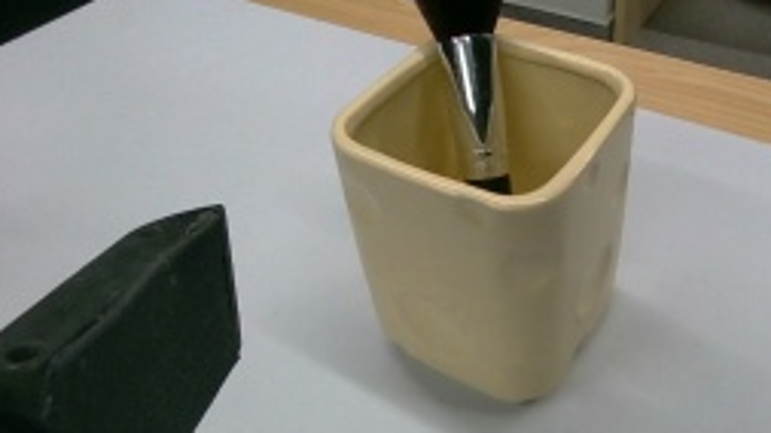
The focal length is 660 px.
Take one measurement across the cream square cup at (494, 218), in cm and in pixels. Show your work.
Physical size ≈ 9.6 cm
Endpoints: (350, 204), (619, 231)
Size in the image = √((619 - 350)² + (231 - 204)²) = 270 px
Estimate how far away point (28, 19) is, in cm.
126.1
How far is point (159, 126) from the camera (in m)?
0.410
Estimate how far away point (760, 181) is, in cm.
33.8
